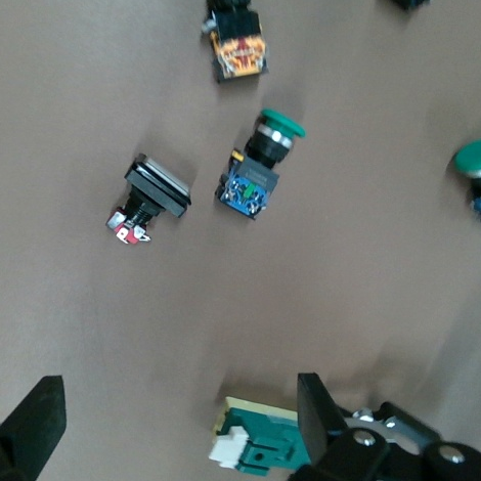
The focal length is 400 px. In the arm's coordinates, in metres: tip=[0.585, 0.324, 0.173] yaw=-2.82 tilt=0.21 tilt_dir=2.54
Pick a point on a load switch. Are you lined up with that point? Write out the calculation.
Load switch: at (266, 449)
Going straight down, the gripper lands at: (164, 250)
Offset right in the picture: about 0.081 m
Offset up in the picture: about -0.179 m
Picture right, in the arm's axes = (cos(yaw), sin(yaw)) = (cos(-2.82), sin(-2.82)) = (-0.949, -0.316)
Picture up, in the arm's axes = (-sin(yaw), cos(yaw)) = (0.316, -0.949)
Move = offset right * picture right + offset up * picture up = 0.081 * (-0.949, -0.316) + (-0.179) * (0.316, -0.949) = (-0.133, 0.144) m
Target = tip + move = (0.585, 0.324) + (-0.133, 0.144) = (0.452, 0.468) m
Distance to move = sqrt((-0.133)^2 + 0.144^2) = 0.196 m
Lined up (within 0.02 m)? 0.196 >= 0.02, so no
